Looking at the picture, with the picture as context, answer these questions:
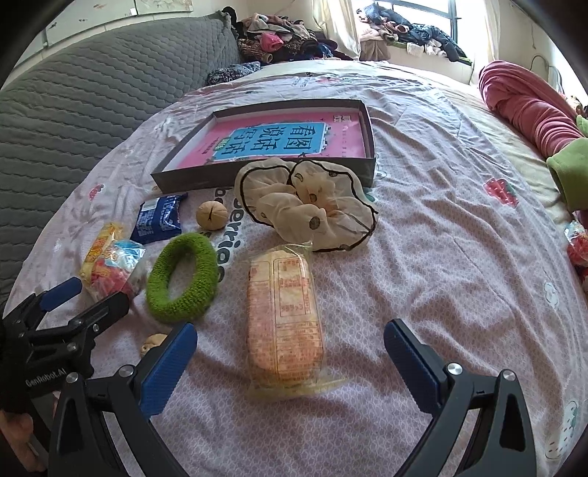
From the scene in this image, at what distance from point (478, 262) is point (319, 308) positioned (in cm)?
14.4

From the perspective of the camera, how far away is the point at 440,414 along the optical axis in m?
0.043

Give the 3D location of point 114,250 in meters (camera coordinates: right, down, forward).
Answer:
(-0.163, -0.006, 0.161)

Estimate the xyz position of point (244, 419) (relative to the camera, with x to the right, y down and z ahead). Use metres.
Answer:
(-0.028, 0.096, 0.106)

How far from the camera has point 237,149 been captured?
31.6cm

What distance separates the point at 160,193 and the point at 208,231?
0.157m

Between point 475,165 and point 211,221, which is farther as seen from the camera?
point 475,165

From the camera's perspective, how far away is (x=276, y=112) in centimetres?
37.9

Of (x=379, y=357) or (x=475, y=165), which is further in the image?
(x=475, y=165)

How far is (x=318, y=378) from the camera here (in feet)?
0.383

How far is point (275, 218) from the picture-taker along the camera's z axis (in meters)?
0.158

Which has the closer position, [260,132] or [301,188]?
[301,188]

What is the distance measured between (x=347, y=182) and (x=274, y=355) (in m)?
0.142

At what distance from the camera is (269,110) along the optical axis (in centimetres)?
38.0

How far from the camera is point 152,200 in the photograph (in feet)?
0.797

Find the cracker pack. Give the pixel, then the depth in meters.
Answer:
[285,323], 0.113 meters

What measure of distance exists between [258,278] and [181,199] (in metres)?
0.201

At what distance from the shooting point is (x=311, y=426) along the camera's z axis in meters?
0.101
